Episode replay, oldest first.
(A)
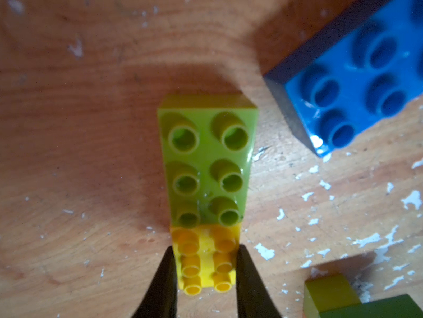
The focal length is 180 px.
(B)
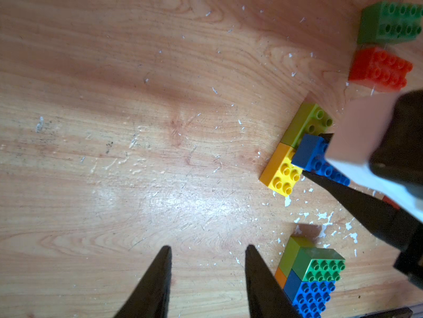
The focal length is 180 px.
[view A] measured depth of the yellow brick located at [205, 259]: 9.0 cm
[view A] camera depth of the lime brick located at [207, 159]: 6.2 cm
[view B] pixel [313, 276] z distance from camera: 22.6 cm
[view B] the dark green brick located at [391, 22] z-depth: 18.4 cm
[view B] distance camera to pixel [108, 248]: 17.9 cm
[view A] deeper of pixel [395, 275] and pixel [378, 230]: Pixel [395, 275]
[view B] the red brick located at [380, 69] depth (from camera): 19.7 cm
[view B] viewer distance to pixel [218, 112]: 17.5 cm
